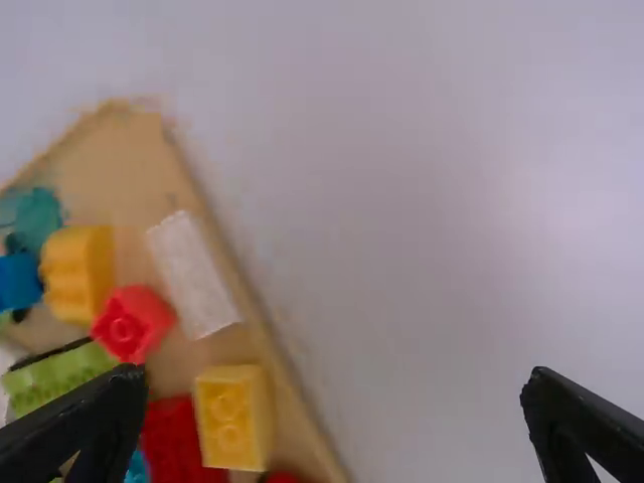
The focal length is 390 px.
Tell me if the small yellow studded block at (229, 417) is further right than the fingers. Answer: No
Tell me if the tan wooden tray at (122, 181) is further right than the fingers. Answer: No
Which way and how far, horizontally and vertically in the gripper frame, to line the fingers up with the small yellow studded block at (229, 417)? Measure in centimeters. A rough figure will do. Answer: 5 centimeters left and 9 centimeters down
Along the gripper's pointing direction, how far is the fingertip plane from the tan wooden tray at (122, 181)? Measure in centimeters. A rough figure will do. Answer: 15 centimeters
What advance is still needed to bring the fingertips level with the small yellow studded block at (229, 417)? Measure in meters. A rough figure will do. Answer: 0.07 meters
